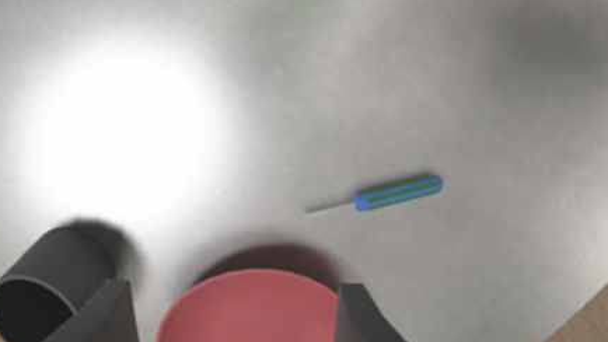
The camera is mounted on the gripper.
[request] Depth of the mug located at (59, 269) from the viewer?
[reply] 28.6 centimetres
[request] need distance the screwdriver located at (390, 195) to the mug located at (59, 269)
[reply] 26.3 centimetres
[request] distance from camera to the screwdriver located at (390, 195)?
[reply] 35.2 centimetres
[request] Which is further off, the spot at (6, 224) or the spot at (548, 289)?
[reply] The spot at (548, 289)
